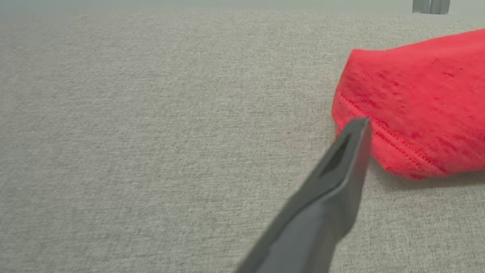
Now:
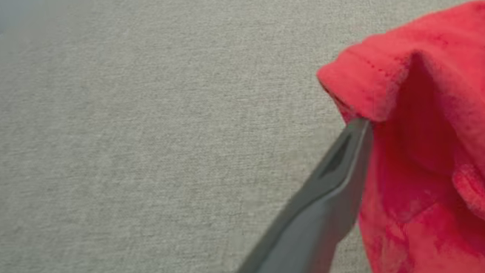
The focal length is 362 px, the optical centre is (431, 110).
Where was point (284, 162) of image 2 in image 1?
[139, 218]
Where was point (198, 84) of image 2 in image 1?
[72, 136]
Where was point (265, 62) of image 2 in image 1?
[147, 115]
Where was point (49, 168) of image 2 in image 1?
out of view
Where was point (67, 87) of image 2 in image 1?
out of view
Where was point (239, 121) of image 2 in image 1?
[104, 175]
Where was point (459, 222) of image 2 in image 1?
out of view
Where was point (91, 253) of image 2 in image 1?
out of view
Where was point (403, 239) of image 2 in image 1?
out of view
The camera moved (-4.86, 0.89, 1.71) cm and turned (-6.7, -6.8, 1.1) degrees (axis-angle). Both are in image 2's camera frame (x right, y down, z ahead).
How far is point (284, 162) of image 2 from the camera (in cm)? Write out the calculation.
In image 1: (139, 218)
Lens distortion: too large to triangulate
Estimated depth ≈ 17.4 cm
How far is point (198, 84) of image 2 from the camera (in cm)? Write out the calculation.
In image 1: (72, 136)
Lens distortion: too large to triangulate
Estimated depth ≈ 21.2 cm
